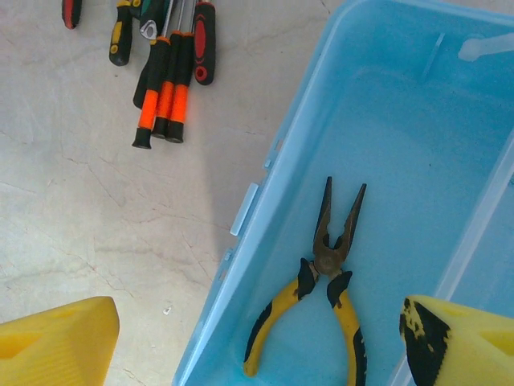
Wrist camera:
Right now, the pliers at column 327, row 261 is 13.6 cm from the gripper tips.
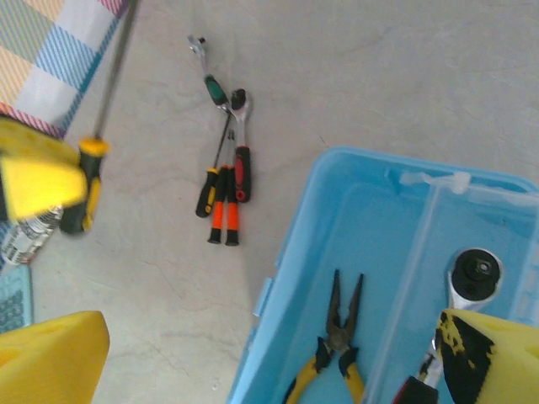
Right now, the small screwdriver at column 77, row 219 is 14.8 cm from the gripper tips.
